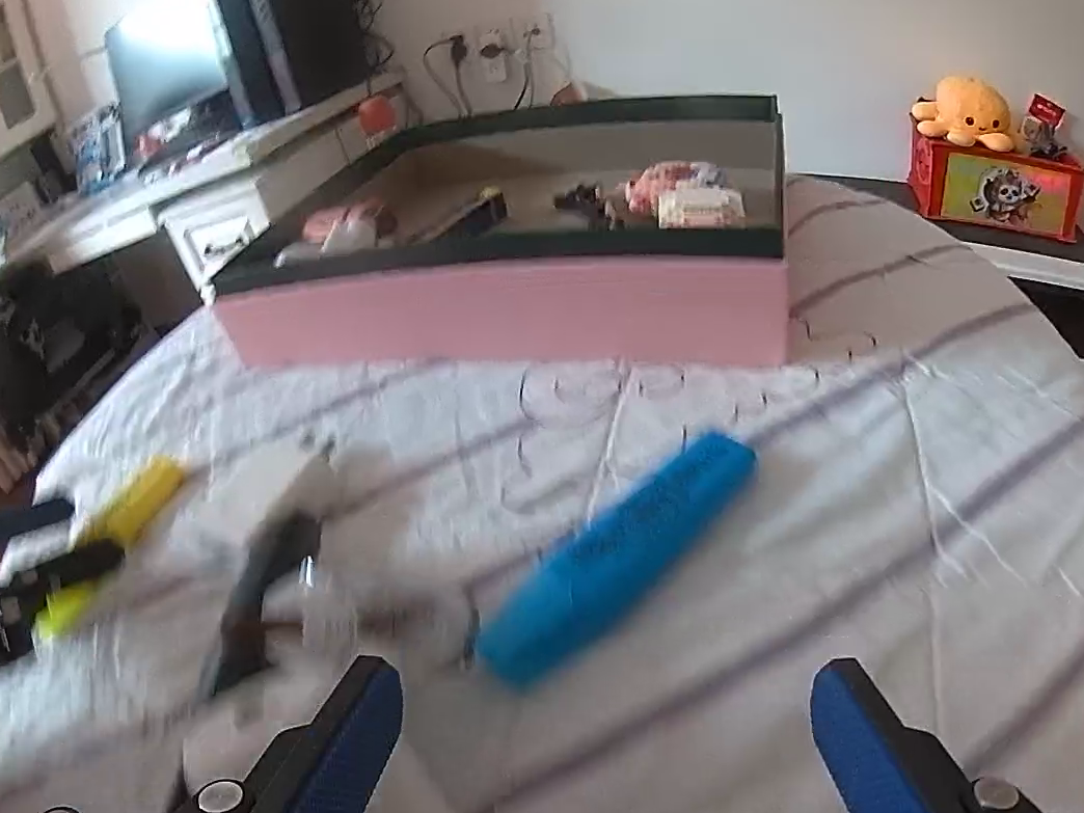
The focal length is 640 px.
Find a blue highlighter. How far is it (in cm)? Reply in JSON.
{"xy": [619, 560], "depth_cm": 17.2}
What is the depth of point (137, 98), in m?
1.121
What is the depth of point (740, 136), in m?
0.373
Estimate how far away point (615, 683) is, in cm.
16.1
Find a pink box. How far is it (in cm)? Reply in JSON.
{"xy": [511, 310], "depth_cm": 25.0}
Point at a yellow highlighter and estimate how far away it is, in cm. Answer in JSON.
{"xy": [116, 534], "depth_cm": 22.0}
